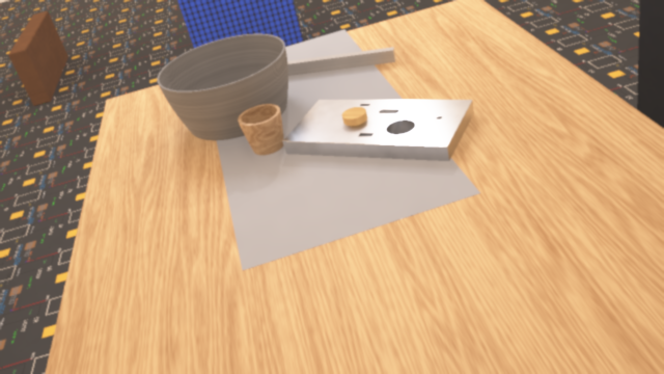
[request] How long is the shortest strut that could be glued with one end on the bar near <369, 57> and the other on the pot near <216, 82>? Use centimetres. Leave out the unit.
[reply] 3
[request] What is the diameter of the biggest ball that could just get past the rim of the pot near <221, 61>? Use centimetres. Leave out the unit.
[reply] 15
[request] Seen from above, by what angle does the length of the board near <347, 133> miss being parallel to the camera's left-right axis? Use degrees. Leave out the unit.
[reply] 24
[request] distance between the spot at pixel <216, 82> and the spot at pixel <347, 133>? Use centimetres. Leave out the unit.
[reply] 26
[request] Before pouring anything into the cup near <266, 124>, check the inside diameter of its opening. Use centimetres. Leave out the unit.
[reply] 4
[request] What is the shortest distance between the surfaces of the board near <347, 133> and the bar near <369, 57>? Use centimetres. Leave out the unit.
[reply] 12
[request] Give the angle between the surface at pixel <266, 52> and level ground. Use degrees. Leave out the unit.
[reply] 80
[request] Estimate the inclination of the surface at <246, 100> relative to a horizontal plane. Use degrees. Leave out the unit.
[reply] 79
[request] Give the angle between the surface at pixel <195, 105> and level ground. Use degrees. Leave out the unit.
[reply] 81
